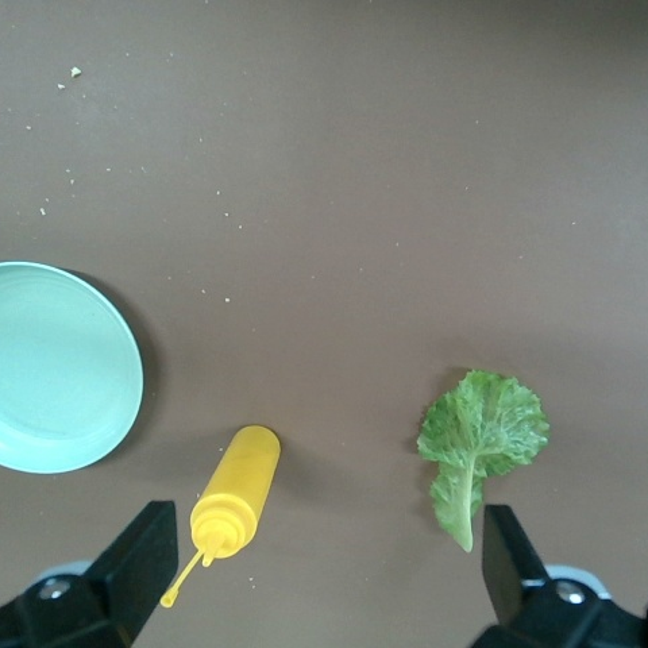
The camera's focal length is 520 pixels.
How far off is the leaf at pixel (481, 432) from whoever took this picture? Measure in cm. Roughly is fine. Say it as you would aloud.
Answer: Forty-nine centimetres.
